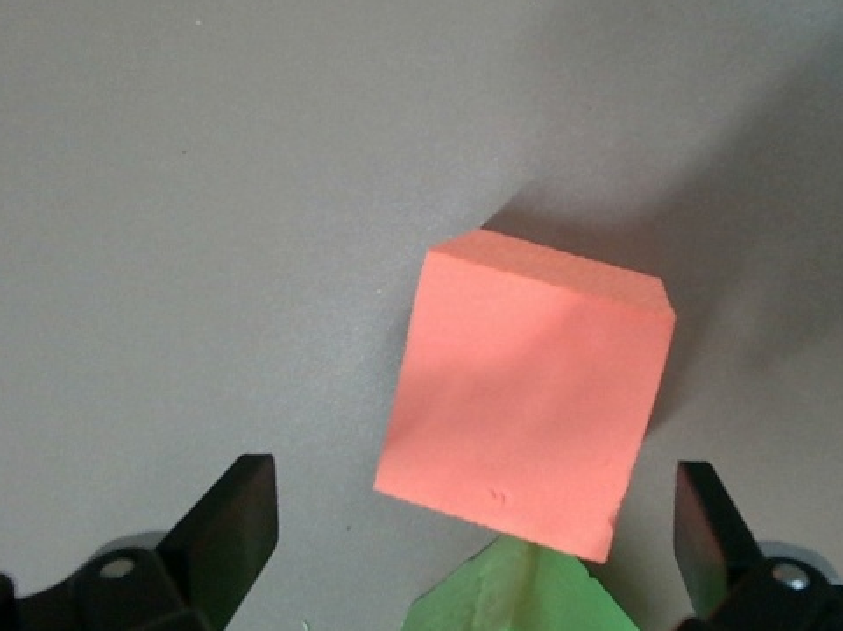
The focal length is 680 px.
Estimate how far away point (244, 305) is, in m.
0.231
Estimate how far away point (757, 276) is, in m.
0.204
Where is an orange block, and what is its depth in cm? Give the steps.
Position in the image: (538, 344)
Endpoints: (405, 357), (646, 425)
Size in pixels = √((646 − 405)² + (425 − 357)²) = 250 px
Real size ≈ 5.9 cm
Depth = focal length × real size ÷ size in pixels = 680 × 5.9 ÷ 250 = 16.0 cm
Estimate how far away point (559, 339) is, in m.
0.156
